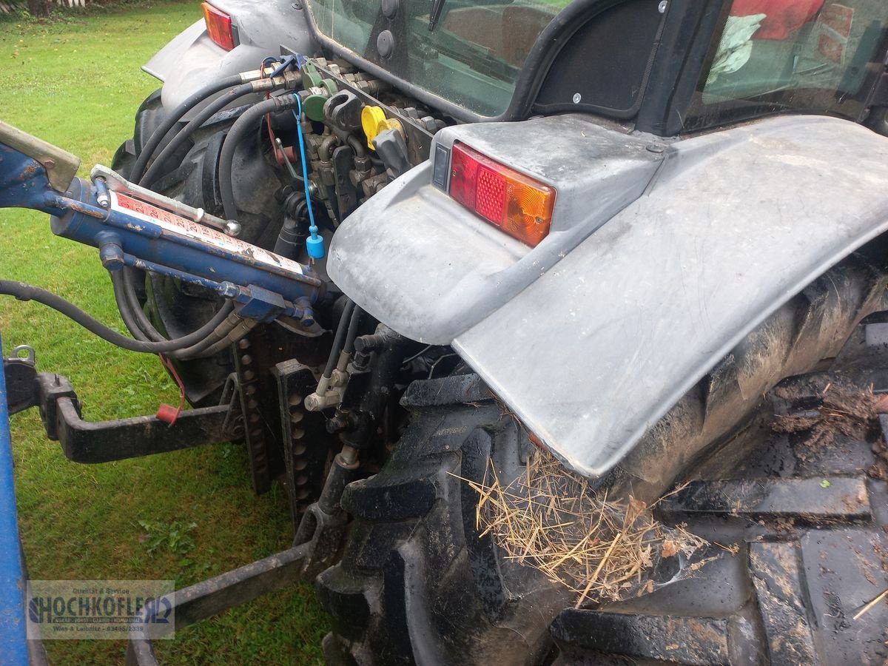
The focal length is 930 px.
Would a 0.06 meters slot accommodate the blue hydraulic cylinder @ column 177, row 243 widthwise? no
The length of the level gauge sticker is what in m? approximately 0.36 meters
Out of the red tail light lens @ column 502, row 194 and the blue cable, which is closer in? the red tail light lens
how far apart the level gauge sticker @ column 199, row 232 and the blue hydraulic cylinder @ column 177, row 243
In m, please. approximately 0.06 meters
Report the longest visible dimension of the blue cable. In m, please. approximately 0.34 meters
